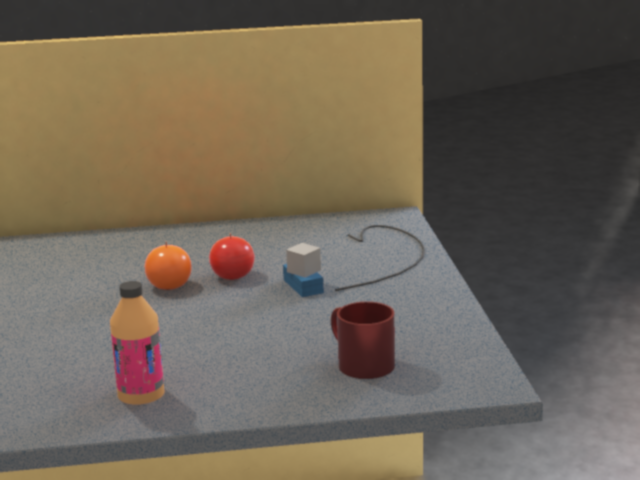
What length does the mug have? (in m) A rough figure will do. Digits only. 0.1
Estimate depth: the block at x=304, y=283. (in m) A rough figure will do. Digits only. 1.9
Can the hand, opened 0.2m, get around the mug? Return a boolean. True
